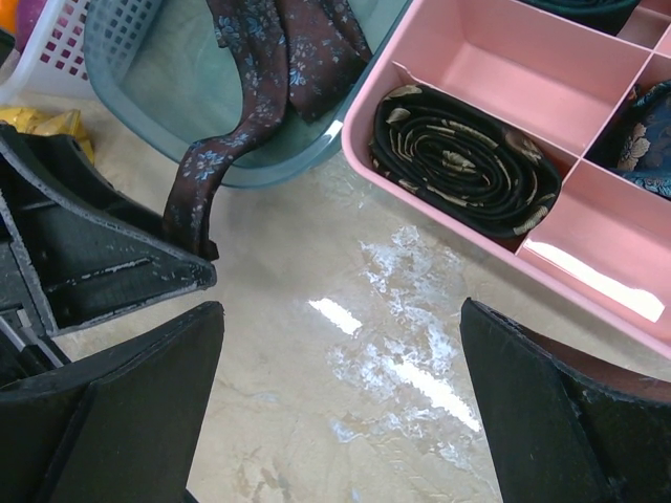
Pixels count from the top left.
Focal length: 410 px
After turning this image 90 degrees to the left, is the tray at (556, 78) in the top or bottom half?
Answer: Top
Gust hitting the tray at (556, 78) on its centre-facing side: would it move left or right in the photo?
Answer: Right
